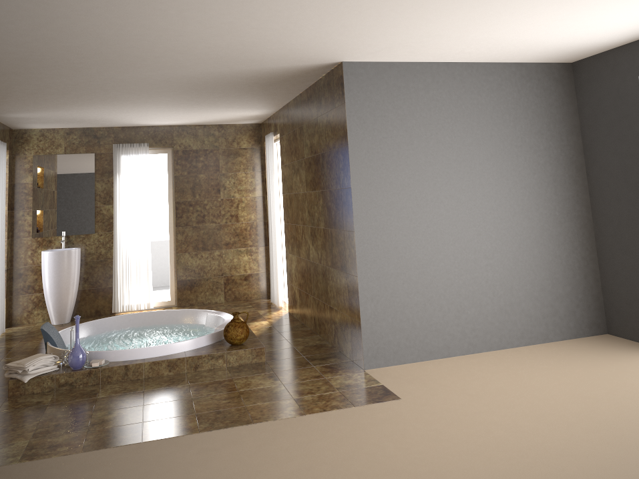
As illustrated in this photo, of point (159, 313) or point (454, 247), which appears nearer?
point (454, 247)

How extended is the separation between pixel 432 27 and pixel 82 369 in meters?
3.80

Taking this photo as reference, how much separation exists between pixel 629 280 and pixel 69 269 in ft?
20.3

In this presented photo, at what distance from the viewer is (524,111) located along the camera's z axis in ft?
17.1

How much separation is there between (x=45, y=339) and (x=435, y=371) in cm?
349

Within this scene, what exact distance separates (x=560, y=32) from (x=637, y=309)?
2.46 metres

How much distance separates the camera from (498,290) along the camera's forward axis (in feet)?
17.1

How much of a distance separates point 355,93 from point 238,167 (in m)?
3.87

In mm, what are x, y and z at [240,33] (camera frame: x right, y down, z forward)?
(-535, -1374, 3712)

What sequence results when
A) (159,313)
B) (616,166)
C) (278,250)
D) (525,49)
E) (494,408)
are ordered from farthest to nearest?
(278,250)
(159,313)
(616,166)
(525,49)
(494,408)

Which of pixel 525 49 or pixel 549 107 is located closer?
pixel 525 49

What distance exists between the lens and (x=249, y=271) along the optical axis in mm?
8462

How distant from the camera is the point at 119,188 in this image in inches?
310

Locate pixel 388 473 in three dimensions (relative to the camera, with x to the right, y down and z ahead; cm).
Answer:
(34, 112, 319)

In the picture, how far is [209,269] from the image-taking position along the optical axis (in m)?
8.30

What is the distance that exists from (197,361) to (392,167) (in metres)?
2.30

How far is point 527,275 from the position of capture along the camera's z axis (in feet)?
17.3

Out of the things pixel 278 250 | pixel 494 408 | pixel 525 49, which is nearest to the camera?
pixel 494 408

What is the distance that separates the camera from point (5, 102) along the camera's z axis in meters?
5.62

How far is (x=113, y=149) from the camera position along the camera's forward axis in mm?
7812

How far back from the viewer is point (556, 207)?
535 cm

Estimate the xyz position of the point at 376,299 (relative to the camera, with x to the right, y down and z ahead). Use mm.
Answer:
(458, 462, 4902)
